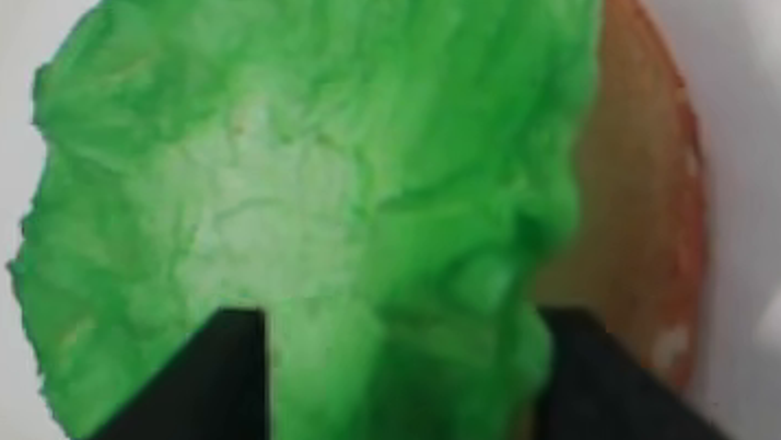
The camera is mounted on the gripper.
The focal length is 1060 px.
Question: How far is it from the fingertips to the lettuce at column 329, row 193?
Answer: 0.9in

